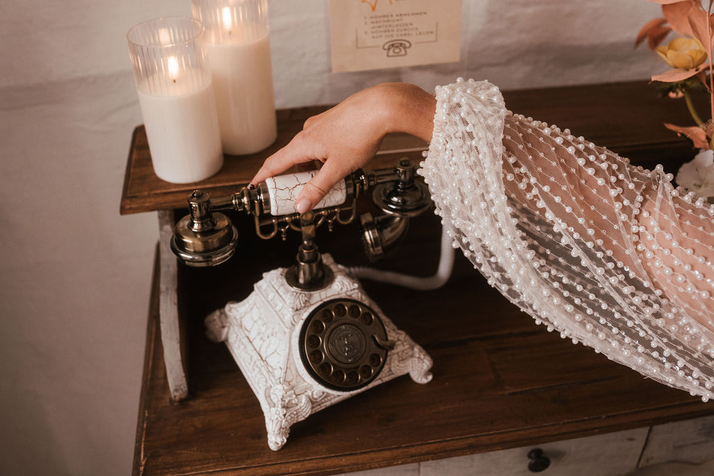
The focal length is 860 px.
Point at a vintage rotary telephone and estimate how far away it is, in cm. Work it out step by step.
Position in the image: (309, 295)
Endpoints: (282, 445), (303, 173)
Size in the image = √((303 − 282)² + (445 − 173)²) = 273 px
Actual size ≈ 26.0 cm
Depth = focal length × actual size / size in the image = 860 × 26.0 / 273 = 81.9 cm
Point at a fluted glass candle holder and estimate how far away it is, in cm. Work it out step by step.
Position in the image: (176, 98)
Endpoints: (160, 19), (192, 181)
Size in the image = √((192 − 160)² + (181 − 19)²) = 165 px
Actual size ≈ 14.8 cm
Depth = focal length × actual size / size in the image = 860 × 14.8 / 165 = 77.1 cm
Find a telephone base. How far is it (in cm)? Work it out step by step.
Position in the image: (278, 348)
Endpoints: (208, 335), (430, 363)
Size in the image = √((430 − 208)² + (363 − 335)²) = 224 px
Actual size ≈ 21.8 cm
Depth = focal length × actual size / size in the image = 860 × 21.8 / 224 = 83.7 cm
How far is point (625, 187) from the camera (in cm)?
69.3
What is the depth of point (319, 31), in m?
0.921
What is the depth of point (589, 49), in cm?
100.2
